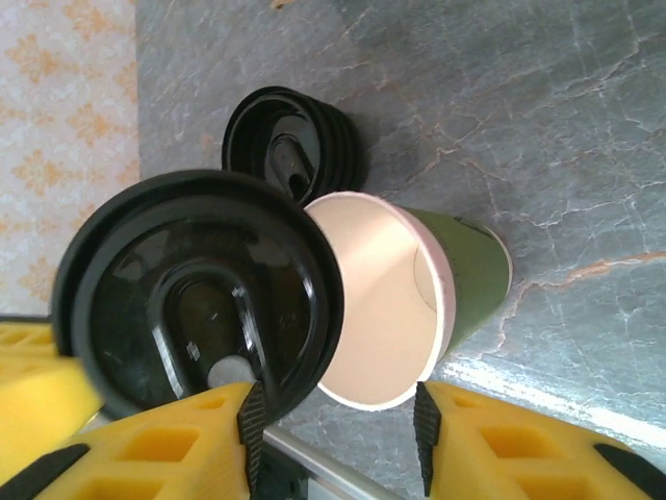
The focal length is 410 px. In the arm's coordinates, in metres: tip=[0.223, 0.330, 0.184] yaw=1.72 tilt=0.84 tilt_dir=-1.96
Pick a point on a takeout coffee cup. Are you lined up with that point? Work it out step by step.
Takeout coffee cup: at (438, 294)
Going straight down, the gripper lands at: (557, 298)
Gap right in the picture ≈ -0.008 m
Gap up in the picture ≈ 0.016 m
Picture right, in the arm's axes = (cos(yaw), sin(yaw)) = (cos(1.72), sin(1.72)) = (-0.149, 0.989)
Picture up, in the arm's axes = (-sin(yaw), cos(yaw)) = (-0.989, -0.149)
Move = gap right × picture right + gap up × picture up = -0.008 × (-0.149, 0.989) + 0.016 × (-0.989, -0.149) = (-0.015, -0.010) m
Target = tip + move = (0.223, 0.330) + (-0.015, -0.010) = (0.208, 0.320) m
Distance to move = √((-0.015)² + (-0.010)²) = 0.018 m
Lined up (within 0.02 m)? 0.018 < 0.02, so yes
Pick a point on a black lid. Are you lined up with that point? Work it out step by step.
Black lid: at (200, 276)
Going straight down, the gripper lands at: (557, 298)
Gap right in the picture ≈ -0.048 m
Gap up in the picture ≈ 0.025 m
Picture right, in the arm's axes = (cos(yaw), sin(yaw)) = (cos(1.72), sin(1.72)) = (-0.149, 0.989)
Picture up, in the arm's axes = (-sin(yaw), cos(yaw)) = (-0.989, -0.149)
Move = gap right × picture right + gap up × picture up = -0.048 × (-0.149, 0.989) + 0.025 × (-0.989, -0.149) = (-0.018, -0.051) m
Target = tip + move = (0.223, 0.330) + (-0.018, -0.051) = (0.205, 0.279) m
Distance to move = √((-0.018)² + (-0.051)²) = 0.054 m
Lined up (within 0.02 m)? 0.054 ≥ 0.02, so no
